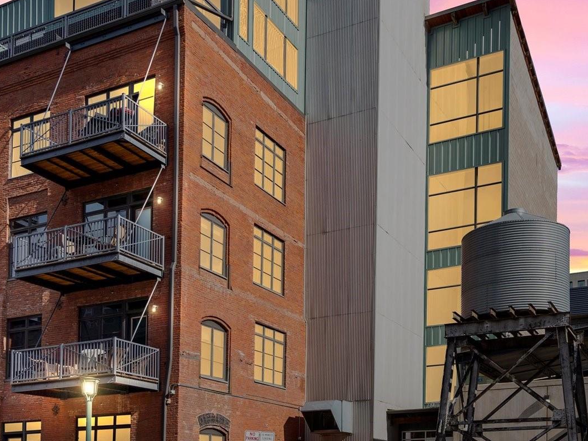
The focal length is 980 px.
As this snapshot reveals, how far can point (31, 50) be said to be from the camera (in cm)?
3727

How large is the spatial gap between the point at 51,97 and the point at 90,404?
43.2 feet

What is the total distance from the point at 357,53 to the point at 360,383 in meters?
14.1

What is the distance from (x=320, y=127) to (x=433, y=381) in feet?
40.2

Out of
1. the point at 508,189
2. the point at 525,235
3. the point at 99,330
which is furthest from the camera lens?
the point at 508,189

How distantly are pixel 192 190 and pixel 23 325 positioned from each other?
330 inches

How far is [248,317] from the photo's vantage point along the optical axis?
36.4m

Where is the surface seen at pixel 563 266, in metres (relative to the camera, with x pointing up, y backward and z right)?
(-1.38, -29.34, 8.14)

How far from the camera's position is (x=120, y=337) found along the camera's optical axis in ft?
109

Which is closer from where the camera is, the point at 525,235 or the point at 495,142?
the point at 525,235

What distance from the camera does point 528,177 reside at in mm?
48907

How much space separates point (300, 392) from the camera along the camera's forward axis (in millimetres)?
40041

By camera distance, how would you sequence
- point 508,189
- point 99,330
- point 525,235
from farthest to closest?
point 508,189 → point 99,330 → point 525,235

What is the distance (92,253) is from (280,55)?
1434cm

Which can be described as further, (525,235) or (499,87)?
(499,87)

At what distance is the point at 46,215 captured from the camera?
35961 mm

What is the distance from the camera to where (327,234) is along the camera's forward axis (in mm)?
41367

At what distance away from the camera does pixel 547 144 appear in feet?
191

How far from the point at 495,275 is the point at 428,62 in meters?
20.3

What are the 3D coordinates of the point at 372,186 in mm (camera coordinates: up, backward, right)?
(1434, -40447, 3260)

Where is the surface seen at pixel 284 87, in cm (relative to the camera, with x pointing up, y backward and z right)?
(569, -4157, -40)

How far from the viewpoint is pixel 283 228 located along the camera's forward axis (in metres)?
40.1

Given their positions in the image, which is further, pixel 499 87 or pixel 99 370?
pixel 499 87
